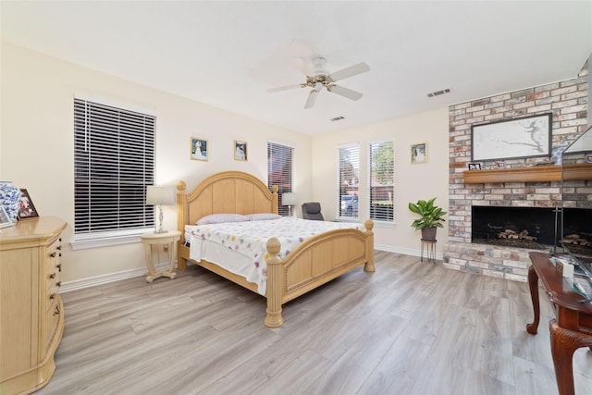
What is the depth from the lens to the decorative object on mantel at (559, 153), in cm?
321.1
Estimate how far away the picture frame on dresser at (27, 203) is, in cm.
218.0
